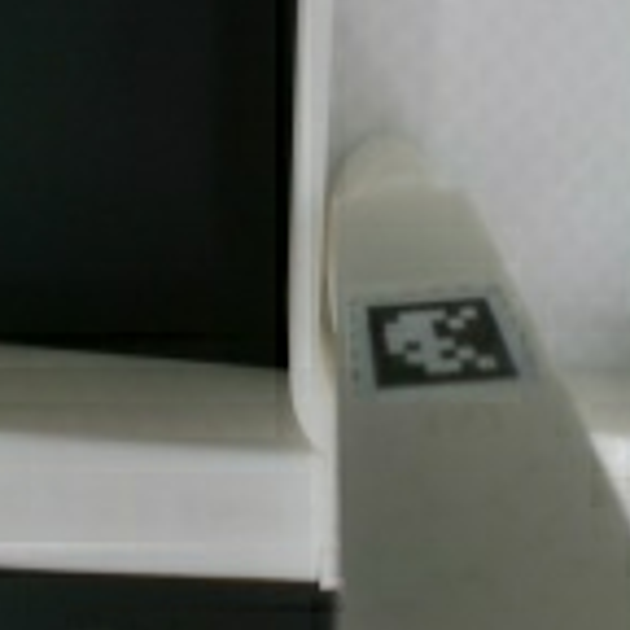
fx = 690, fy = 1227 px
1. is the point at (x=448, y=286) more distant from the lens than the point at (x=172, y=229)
Nope.
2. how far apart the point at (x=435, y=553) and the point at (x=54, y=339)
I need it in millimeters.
approx 143 mm
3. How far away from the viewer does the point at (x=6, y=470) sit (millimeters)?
It's about 165 mm away.
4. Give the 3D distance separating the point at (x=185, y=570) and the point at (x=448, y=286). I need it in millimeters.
Roughly 88 mm.
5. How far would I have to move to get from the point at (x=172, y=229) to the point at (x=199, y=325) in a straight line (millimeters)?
Roughly 17 mm in a straight line.
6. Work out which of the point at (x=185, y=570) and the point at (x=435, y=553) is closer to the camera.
The point at (x=435, y=553) sits closer.
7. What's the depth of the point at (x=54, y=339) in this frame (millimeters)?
It's about 194 mm away.
